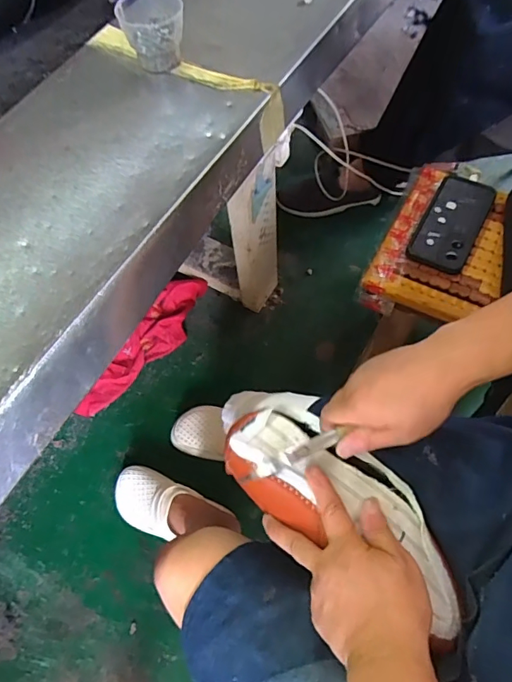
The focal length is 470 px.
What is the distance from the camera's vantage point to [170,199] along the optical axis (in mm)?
412

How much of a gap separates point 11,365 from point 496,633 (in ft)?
1.33

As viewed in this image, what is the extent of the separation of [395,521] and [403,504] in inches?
0.72

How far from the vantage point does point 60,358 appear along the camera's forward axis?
1.169ft

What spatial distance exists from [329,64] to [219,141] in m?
0.24

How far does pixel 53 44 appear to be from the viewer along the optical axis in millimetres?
590

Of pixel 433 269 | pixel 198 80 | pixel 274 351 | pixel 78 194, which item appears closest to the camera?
pixel 78 194

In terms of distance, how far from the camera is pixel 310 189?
1.36m

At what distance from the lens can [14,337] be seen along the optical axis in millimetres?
364

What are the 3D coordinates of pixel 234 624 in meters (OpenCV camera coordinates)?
(-0.019, 0.250, 0.399)

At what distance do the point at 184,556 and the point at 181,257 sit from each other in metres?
0.29

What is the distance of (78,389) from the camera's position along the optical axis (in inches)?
14.59

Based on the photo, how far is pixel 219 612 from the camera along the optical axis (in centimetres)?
41.1

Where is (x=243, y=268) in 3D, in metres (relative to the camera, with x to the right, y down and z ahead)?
(-0.026, -0.152, 0.985)

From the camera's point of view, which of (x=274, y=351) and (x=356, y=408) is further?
(x=274, y=351)

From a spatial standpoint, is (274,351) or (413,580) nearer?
(413,580)

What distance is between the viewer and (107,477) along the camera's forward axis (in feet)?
3.31

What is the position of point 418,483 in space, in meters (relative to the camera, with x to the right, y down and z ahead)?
(0.151, 0.133, 0.428)

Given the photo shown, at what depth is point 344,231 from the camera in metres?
1.32

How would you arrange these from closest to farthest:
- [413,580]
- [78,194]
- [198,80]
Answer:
[413,580] → [78,194] → [198,80]

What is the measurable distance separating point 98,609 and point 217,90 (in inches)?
36.21

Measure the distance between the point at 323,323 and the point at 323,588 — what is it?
0.88m

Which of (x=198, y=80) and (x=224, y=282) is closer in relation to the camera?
(x=198, y=80)
